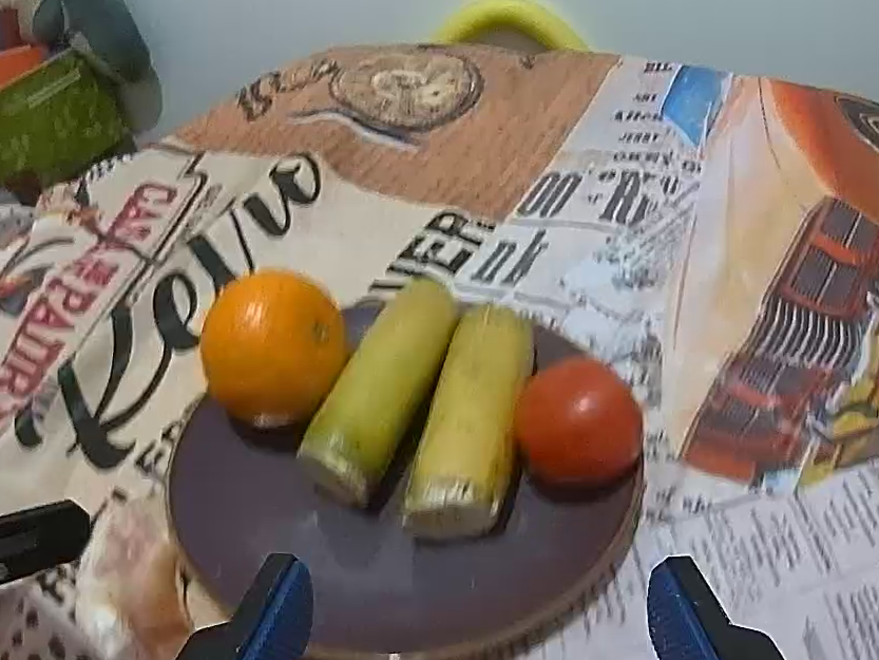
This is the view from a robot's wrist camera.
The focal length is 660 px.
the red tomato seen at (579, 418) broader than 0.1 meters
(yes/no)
No
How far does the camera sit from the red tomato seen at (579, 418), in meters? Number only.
0.229
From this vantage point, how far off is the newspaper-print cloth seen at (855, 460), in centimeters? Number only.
25.3
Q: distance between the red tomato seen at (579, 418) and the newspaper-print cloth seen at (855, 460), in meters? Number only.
0.134
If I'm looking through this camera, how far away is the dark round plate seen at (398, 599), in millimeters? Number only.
225
